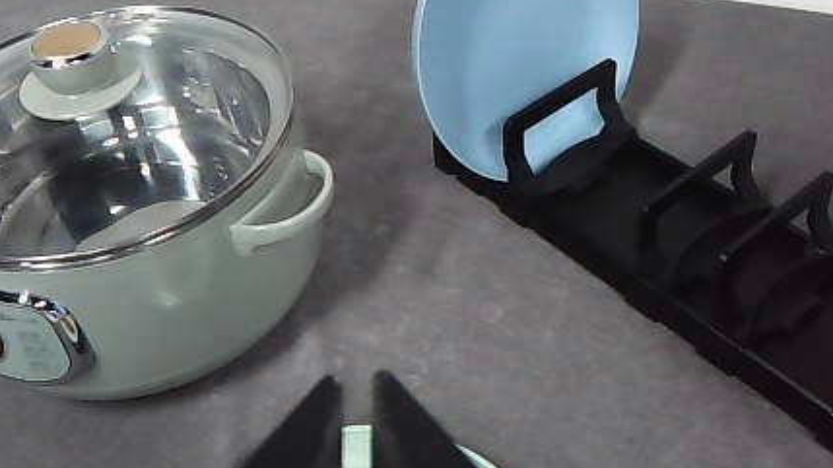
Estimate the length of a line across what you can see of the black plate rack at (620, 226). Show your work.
Physical size ≈ 11.9 cm
Edges: (693, 344), (812, 179)
Size in pixels = sqrt((812 - 693)^2 + (344 - 179)^2) = 203 px
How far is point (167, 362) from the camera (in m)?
0.499
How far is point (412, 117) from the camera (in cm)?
71.9
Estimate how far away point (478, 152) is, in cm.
61.3
